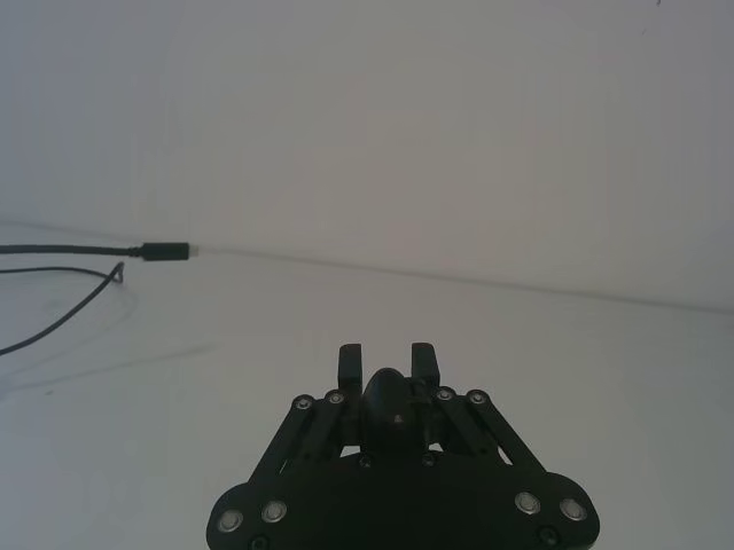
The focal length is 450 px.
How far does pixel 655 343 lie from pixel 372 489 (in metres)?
0.539

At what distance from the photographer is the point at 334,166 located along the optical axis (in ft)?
1.984

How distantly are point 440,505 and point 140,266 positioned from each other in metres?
0.622

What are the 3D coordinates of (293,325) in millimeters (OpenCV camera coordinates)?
(-89, 60, 530)

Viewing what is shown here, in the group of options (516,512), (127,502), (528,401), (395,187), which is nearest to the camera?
(516,512)

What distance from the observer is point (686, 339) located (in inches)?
21.14

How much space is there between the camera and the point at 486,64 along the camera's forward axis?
1.677ft

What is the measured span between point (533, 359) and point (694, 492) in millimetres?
179

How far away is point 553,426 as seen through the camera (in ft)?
1.355

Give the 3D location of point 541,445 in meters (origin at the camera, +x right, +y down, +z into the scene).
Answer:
(0.153, 0.151, 0.396)

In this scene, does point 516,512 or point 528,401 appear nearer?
point 516,512

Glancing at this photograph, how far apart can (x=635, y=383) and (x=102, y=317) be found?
23.57 inches

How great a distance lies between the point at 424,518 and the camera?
10.2 centimetres

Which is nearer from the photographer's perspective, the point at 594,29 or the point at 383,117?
the point at 594,29

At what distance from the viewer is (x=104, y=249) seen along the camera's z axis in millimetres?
657

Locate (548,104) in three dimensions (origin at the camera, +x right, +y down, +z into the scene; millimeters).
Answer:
(208, -198, 519)

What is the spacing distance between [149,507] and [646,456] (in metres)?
0.410

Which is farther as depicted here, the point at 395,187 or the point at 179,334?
the point at 395,187

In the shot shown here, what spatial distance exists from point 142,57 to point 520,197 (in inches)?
20.59

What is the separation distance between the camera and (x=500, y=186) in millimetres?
575

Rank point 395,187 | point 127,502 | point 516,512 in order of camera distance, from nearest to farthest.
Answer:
1. point 516,512
2. point 127,502
3. point 395,187

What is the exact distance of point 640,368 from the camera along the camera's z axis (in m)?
0.490

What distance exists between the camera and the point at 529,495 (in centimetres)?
10.7
